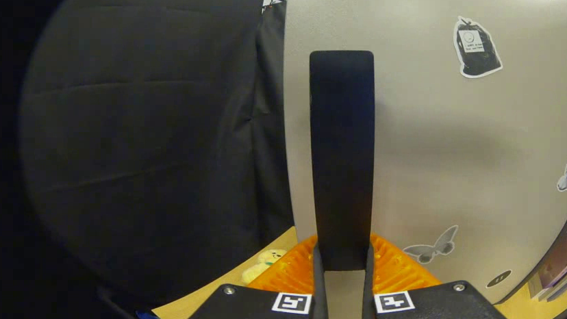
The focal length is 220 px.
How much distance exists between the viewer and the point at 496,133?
0.117 meters

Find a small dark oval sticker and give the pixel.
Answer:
(498,278)

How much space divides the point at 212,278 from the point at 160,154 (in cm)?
68.8

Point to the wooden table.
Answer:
[197,300]

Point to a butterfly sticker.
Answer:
(430, 252)

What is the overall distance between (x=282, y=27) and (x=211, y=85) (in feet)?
1.816

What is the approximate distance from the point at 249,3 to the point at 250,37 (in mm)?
274

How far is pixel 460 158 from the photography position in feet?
0.433

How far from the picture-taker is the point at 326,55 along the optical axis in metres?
0.104

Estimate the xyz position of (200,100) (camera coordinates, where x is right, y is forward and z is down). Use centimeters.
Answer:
(-36.6, 88.9, -26.8)

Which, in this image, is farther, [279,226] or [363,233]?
[279,226]

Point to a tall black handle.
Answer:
(342, 159)

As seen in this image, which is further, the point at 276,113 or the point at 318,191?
the point at 276,113

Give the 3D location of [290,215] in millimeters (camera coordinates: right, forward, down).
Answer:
(23, 1035, 300)

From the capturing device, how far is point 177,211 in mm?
838

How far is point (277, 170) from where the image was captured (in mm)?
1020

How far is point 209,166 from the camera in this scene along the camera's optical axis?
0.937 metres

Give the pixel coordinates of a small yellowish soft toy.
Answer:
(263, 265)

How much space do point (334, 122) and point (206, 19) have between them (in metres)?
1.091

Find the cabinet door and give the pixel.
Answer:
(451,111)

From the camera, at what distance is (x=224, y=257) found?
3.146ft

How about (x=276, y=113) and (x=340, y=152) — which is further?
(x=276, y=113)

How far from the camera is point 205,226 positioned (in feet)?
3.029
